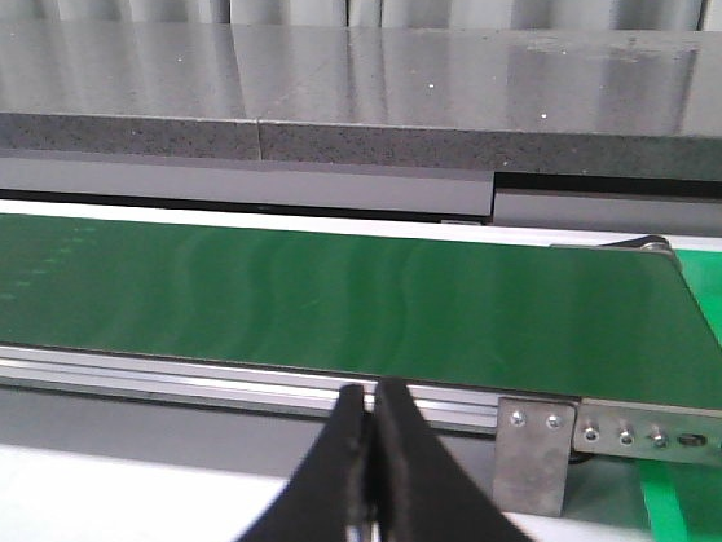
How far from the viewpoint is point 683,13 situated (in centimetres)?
103.8

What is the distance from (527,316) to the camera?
0.345 m

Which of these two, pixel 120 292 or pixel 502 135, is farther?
pixel 502 135

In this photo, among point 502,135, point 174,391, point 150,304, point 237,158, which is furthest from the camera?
point 237,158

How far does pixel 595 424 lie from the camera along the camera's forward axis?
0.285 metres

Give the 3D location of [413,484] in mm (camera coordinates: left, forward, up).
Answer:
(-7, 80, -26)

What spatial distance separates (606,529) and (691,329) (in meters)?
0.111

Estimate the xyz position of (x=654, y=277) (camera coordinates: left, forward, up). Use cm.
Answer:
(-17.4, 38.0, -0.4)

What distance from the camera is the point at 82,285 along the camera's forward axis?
38.2cm

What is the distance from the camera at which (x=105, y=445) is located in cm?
36.5

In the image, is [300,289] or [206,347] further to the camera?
[300,289]

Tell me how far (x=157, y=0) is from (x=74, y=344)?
3.228 ft

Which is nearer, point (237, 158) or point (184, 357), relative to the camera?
point (184, 357)

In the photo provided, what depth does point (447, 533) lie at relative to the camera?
0.227ft

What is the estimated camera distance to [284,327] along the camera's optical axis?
33.9 centimetres

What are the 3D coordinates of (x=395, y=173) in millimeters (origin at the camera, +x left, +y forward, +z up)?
(-33, 605, 93)

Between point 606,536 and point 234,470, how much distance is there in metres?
0.189

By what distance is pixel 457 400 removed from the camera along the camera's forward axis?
0.298m

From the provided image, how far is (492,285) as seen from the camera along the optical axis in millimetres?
374

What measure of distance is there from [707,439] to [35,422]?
356mm

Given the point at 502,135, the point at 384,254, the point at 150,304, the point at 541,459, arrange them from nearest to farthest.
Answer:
the point at 541,459 → the point at 150,304 → the point at 384,254 → the point at 502,135

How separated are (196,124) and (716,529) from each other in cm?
50.8

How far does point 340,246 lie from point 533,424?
0.178m
